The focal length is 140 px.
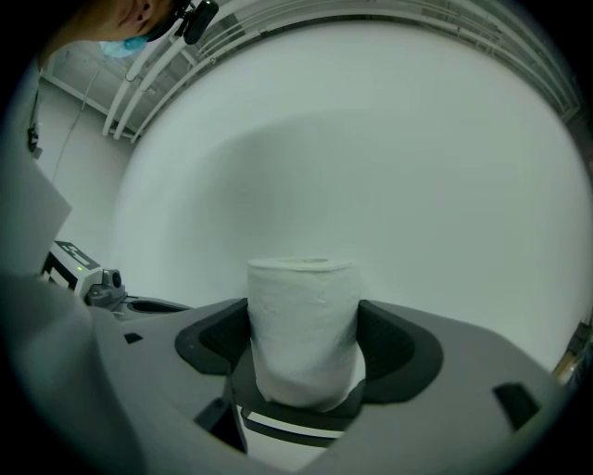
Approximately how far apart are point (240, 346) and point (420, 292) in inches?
7.35

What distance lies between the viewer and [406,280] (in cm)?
13.1

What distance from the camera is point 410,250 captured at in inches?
5.26

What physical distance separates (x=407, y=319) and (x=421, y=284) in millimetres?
124

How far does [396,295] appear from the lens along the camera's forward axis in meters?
0.13

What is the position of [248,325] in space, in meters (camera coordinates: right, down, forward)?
(-0.032, 0.058, 0.078)

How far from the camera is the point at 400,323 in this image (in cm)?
4.8

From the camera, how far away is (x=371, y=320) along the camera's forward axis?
66mm

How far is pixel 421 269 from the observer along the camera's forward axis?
128mm

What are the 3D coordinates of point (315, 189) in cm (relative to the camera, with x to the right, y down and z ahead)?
(2.2, -5.6, 17.0)

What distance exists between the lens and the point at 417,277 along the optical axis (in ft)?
0.42

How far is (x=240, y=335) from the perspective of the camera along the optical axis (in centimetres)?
6.9

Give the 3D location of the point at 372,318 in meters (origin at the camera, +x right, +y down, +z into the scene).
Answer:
(0.041, 0.047, 0.066)

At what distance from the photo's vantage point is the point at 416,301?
12.6 cm
